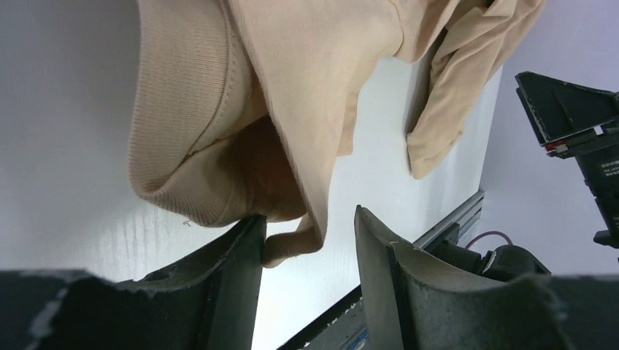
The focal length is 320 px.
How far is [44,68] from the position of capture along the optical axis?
0.11m

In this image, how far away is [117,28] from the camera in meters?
0.12

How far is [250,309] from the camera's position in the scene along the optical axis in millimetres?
106

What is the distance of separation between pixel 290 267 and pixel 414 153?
19.8cm

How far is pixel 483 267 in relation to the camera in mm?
461

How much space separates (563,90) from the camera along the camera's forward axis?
31.3cm

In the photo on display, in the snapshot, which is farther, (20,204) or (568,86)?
(568,86)

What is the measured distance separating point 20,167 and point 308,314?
9.16 inches

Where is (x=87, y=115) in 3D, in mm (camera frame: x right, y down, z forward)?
(-89, -24, 123)

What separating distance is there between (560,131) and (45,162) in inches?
15.97

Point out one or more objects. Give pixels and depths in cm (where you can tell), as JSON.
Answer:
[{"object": "small label", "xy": [612, 168]}, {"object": "shirt", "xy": [292, 87], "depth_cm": 10.3}]

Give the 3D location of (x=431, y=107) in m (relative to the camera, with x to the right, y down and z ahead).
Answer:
(0.118, -0.070, 0.320)

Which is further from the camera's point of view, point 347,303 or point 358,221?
point 347,303

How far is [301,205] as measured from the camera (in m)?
0.14

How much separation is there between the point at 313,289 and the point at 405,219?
0.18 metres

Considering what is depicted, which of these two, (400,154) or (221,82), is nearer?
(221,82)

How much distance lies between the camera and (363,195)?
1.002 ft

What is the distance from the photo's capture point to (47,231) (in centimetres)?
12.2
